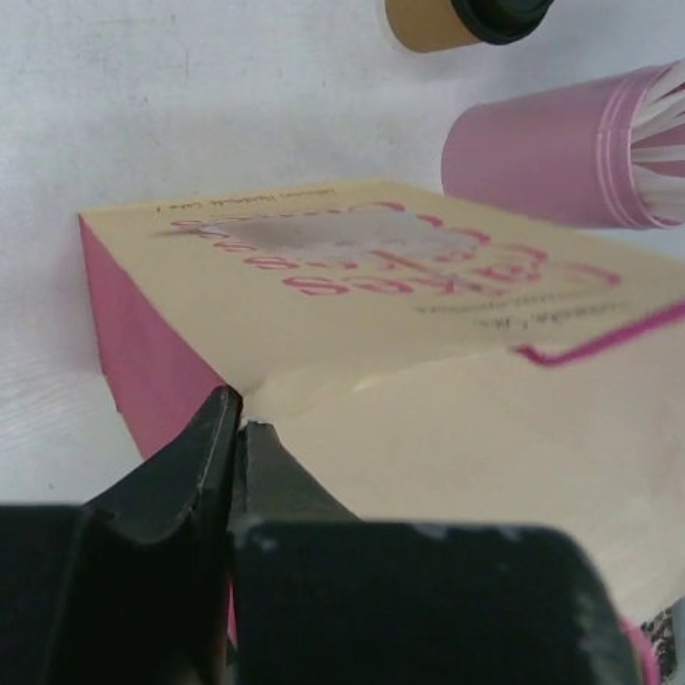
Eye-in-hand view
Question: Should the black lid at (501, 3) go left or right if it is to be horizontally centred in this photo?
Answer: Left.

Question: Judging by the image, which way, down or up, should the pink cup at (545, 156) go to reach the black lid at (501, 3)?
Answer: Up.

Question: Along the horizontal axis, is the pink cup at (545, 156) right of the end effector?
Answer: Yes.

